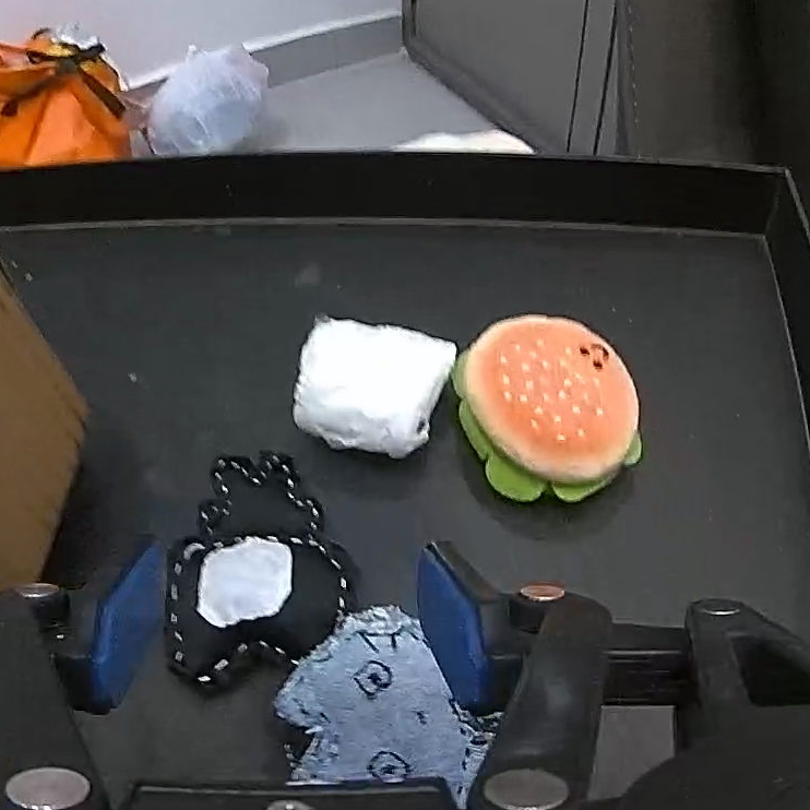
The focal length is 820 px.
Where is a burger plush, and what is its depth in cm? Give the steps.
Position in the image: (552, 404)
Opposite edges: (471, 446), (625, 367)
Apparent span = sqrt((625 - 471)^2 + (446 - 367)^2) = 173 px
True span ≈ 5.2 cm
Depth = focal length * true span / apparent span = 820 * 5.2 / 173 = 24.6 cm
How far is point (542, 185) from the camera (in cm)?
29.8
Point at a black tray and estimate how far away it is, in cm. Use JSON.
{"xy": [651, 600], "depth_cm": 21.3}
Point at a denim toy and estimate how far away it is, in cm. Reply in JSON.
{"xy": [378, 710], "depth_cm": 18.9}
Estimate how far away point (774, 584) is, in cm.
20.7
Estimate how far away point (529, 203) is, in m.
0.305
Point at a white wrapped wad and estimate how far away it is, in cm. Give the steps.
Position in the image: (372, 382)
Opposite edges: (297, 374), (438, 400)
Apparent span = sqrt((438 - 297)^2 + (400 - 374)^2) = 143 px
True span ≈ 4.3 cm
Depth = focal length * true span / apparent span = 820 * 4.3 / 143 = 24.7 cm
